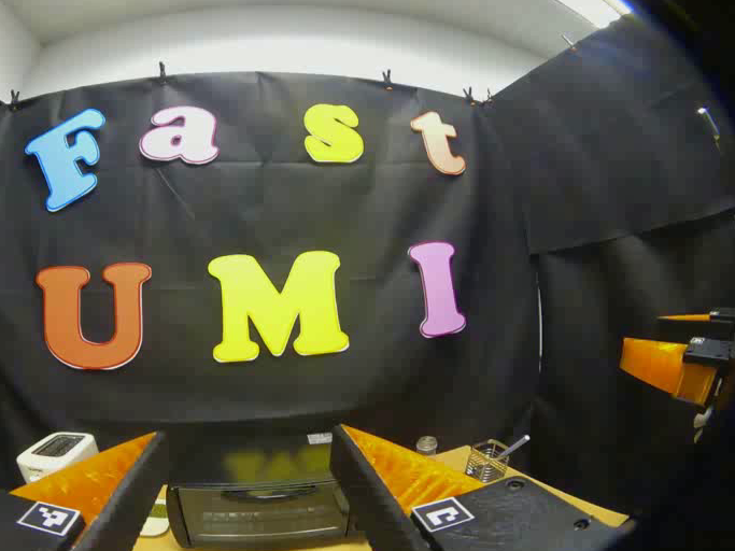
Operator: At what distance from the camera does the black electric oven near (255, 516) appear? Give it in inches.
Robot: Maybe 14.2 inches.
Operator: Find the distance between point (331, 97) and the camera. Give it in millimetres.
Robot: It's roughly 960 millimetres from the lens.
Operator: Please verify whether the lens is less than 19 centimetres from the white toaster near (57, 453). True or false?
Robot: False.
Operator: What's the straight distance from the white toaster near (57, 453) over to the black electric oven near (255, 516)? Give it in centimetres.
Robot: Around 40.3 centimetres, point to point.
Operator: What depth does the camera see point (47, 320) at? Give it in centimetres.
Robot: Depth: 52.7 centimetres.
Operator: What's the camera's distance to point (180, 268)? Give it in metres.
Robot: It's about 0.726 metres away.
